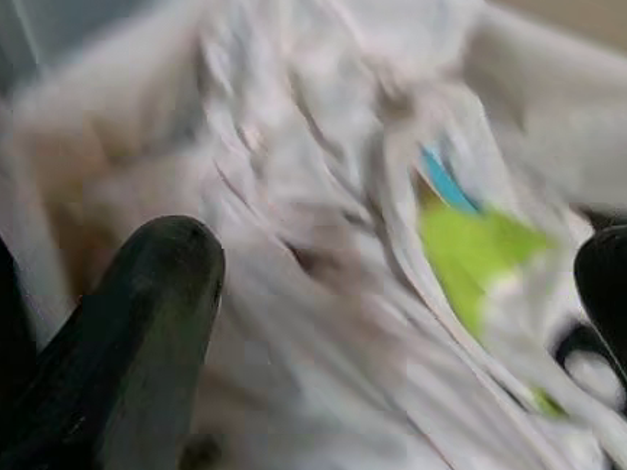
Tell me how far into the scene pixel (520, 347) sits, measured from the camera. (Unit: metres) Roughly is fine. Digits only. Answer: 0.21
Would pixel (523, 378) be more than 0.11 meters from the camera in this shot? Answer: yes
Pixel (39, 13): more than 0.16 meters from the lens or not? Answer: yes
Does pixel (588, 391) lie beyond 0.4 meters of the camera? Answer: no
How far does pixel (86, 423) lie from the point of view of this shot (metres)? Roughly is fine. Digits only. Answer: 0.06
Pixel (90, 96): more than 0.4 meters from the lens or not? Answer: no
